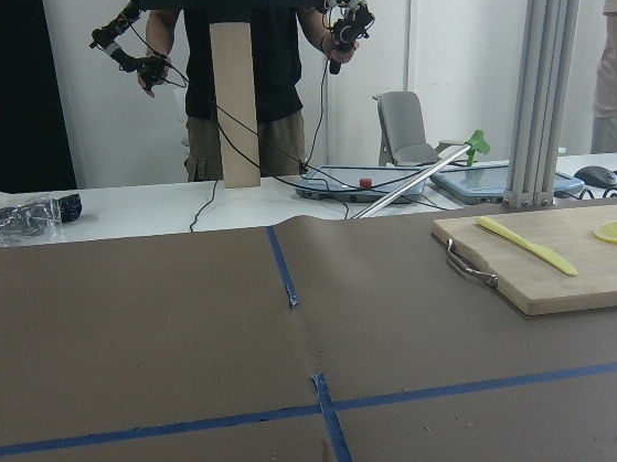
Under 1.9 feet from the camera, point <181, 428>?
Yes
Under 0.8 feet from the camera, point <423, 427>?
No
Under 9 feet from the camera, point <257, 187>?
Yes
Under 2.6 feet from the camera, point <149, 187>?
No
Under 2.6 feet from the camera, point <278, 135>?
No
Under 6 feet from the camera, point <279, 200>?
Yes
